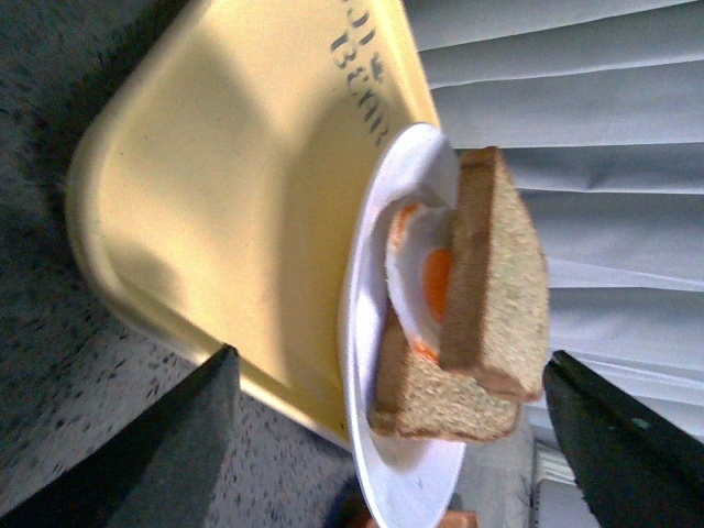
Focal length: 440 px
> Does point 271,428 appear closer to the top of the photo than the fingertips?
no
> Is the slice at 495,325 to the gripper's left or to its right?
right
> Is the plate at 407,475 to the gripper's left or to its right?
right
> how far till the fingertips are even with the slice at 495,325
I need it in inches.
approx. 3.4 inches
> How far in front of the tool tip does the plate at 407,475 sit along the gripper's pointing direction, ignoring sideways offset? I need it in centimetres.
approx. 6.3 centimetres
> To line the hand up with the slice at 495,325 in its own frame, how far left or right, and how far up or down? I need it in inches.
2.3 inches to the right / 2.1 inches down
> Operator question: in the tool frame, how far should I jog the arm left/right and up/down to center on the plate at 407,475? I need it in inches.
0.8 inches to the right / 5.2 inches down
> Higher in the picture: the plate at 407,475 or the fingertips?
the fingertips
